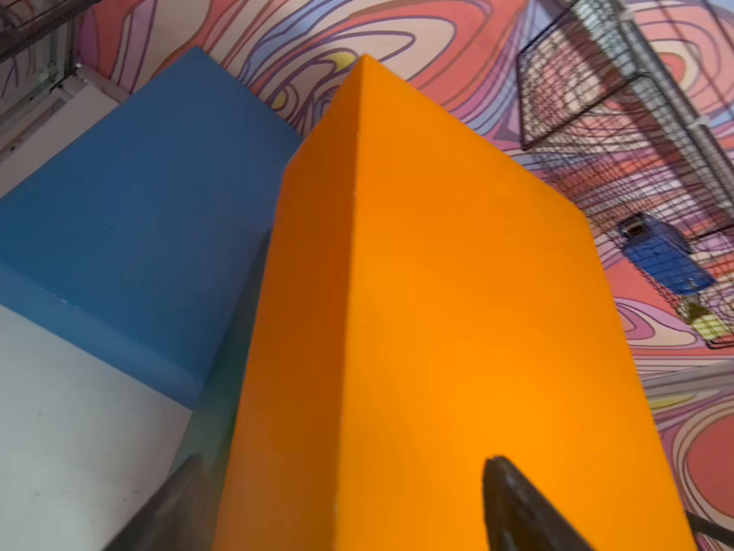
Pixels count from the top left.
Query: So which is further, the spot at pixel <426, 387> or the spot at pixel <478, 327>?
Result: the spot at pixel <478, 327>
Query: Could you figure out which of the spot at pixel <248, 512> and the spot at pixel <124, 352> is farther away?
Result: the spot at pixel <124, 352>
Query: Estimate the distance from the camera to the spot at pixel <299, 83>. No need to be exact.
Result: approximately 496 mm
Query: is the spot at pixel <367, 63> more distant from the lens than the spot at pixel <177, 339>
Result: no
